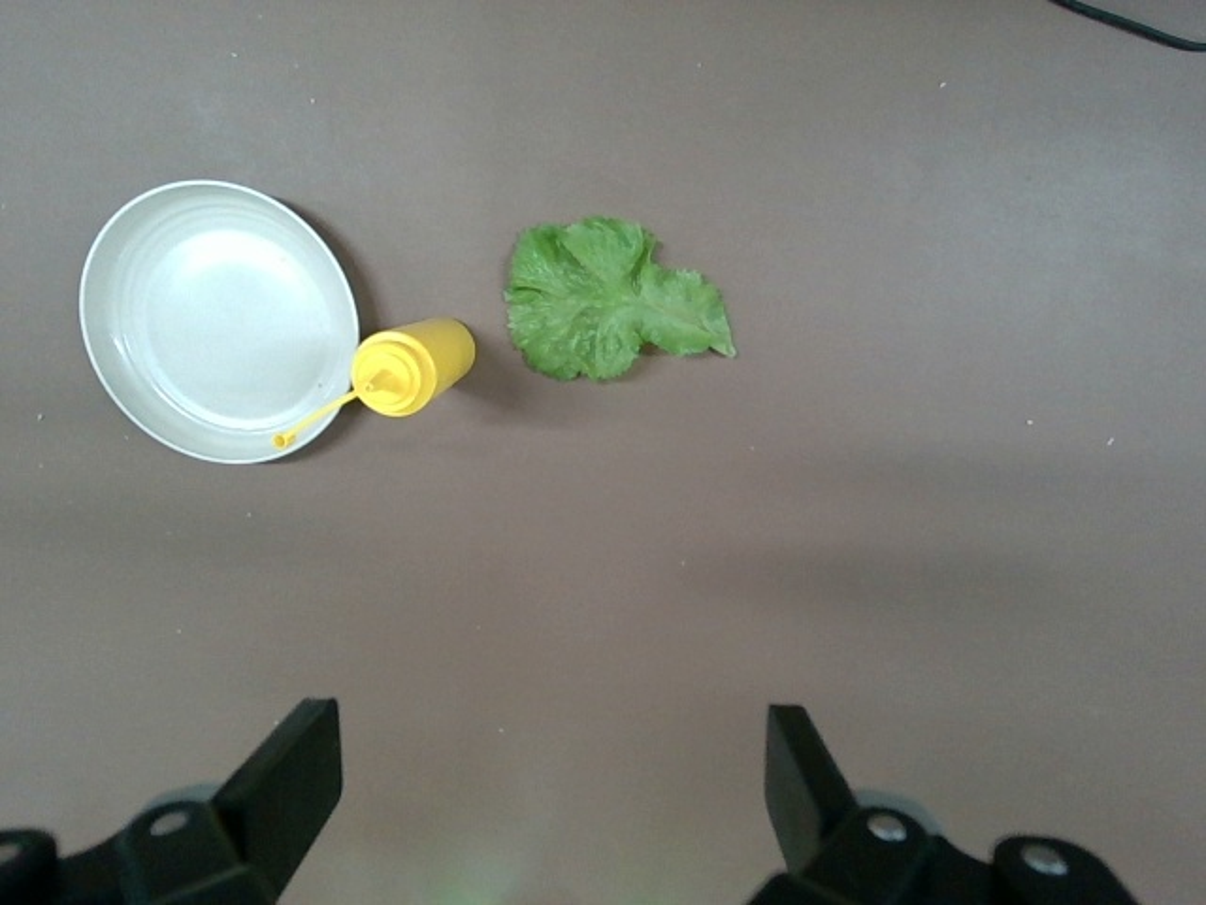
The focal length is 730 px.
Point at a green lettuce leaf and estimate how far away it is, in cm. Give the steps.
Pixel: (592, 300)
Edge pixels: (509, 315), (703, 278)
Size in pixels = √((703 - 509)² + (315 - 278)²) = 197 px
True size ≈ 14.2 cm
Depth = focal length × true size / size in pixels = 730 × 14.2 / 197 = 52.6 cm
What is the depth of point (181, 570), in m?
0.583
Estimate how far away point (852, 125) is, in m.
0.498
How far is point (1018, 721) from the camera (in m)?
0.605
